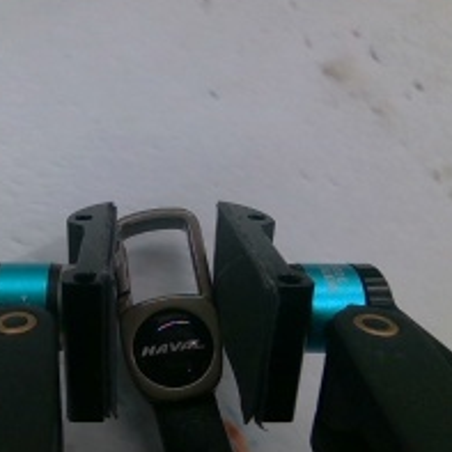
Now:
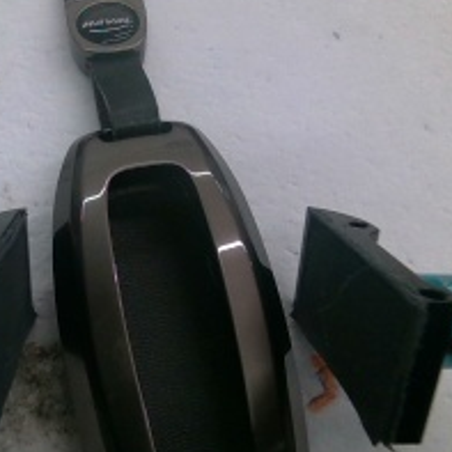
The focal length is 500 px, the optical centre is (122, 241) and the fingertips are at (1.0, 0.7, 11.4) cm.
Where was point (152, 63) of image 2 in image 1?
[40, 142]
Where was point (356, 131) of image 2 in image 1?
[241, 189]
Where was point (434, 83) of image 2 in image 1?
[306, 132]
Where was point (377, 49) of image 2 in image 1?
[252, 104]
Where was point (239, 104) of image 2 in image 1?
[129, 175]
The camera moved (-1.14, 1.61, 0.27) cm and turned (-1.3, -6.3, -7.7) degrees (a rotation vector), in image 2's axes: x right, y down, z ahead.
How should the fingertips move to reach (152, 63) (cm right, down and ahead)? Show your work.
In image 1: (40, 142)
Lens distortion: small
With the camera's turn undone = (40, 142) rotated by (1.3, 6.3, 7.7) degrees = (110, 125)
Shift in y = 125 - 63 = 62 px
Pixels from centre = 125 - 241 = -116 px
Depth = (focal length * move down - pixels from centre * move ahead) / shift = (500 * 1.61 - (-116) * 0.27) / 62 = (805 - (-31.32)) / 62 = 836.32 / 62 = 13.5 cm
Right of the camera = (x - centre x) * depth / focal length = (152 - 122) * 13.5 / 500 = 0.8 cm
Down from the camera = (y - centre y) * depth / focal length = (63 - 241) * 13.5 / 500 = -4.8 cm
Offset = (right, down, depth) - fingertips = (0.8, -4.8, 13.5) - (1.0, 0.7, 11.4) = (-0.2, -5.5, 2.1) cm
Would the fingertips close on that exact spot? no
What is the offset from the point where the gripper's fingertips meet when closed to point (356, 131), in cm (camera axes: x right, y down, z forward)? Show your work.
In image 1: (241, 189)
Lens distortion: small
With the camera's turn undone = (241, 189) rotated by (1.3, 6.3, 7.7) degrees = (308, 196)
Shift in y = 196 - 131 = 65 px
Pixels from centre = 196 - 241 = -45 px
Depth = (focal length * move down - pixels from centre * move ahead) / shift = (500 * 1.61 - (-45) * 0.27) / 65 = (805 - (-12.15)) / 65 = 817.15 / 65 = 12.6 cm
Right of the camera = (x - centre x) * depth / focal length = (356 - 122) * 12.6 / 500 = 5.9 cm
Down from the camera = (y - centre y) * depth / focal length = (131 - 241) * 12.6 / 500 = -2.8 cm
Offset = (right, down, depth) - fingertips = (5.9, -2.8, 12.6) - (1.0, 0.7, 11.4) = (4.9, -3.5, 1.2) cm
Would the fingertips close on that exact spot? no
